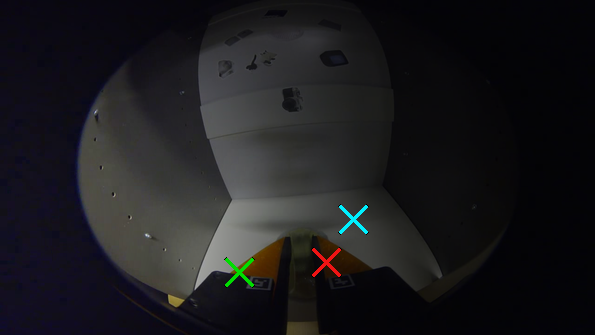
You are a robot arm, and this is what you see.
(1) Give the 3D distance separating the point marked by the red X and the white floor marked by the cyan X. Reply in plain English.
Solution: They're about 163 mm apart.
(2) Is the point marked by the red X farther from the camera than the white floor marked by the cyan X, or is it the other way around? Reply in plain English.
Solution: The white floor marked by the cyan X is further.
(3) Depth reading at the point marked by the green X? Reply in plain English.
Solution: About 74 mm from the camera.
